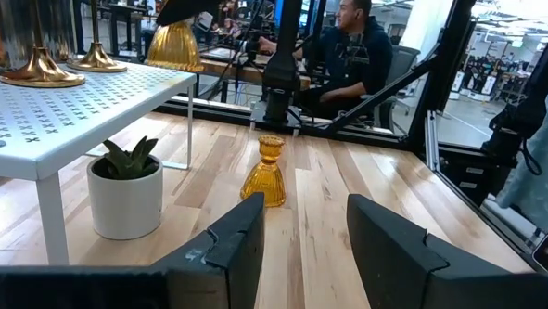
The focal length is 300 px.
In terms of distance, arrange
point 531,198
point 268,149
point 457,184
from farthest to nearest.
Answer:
point 457,184
point 531,198
point 268,149

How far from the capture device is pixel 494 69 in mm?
3218

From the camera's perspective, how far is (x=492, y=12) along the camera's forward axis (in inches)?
126.18

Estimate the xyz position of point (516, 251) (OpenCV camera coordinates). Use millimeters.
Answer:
(357, 143, 424)

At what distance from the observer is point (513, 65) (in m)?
3.116

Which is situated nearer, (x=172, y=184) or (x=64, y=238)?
(x=64, y=238)

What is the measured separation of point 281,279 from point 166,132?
18.16 inches

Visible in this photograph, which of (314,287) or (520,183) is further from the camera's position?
(520,183)

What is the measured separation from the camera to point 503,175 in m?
0.832

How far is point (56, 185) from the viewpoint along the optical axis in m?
0.188

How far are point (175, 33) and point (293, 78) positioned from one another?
378 mm

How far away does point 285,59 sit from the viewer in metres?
0.684

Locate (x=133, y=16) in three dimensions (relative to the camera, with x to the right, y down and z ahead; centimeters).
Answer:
(-143.9, -141.2, 311.5)

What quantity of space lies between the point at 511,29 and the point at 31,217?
4178mm

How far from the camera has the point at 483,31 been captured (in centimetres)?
327.1

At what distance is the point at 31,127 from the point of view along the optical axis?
0.681ft

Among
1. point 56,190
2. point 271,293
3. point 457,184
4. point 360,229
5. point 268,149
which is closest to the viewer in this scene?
point 360,229

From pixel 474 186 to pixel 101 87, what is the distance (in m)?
0.941

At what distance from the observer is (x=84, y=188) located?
412 mm

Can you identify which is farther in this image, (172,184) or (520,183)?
(520,183)

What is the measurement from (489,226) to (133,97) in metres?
0.561

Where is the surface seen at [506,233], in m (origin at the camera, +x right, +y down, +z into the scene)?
(0.377, 0.128, 0.467)

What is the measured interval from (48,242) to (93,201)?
0.148 m
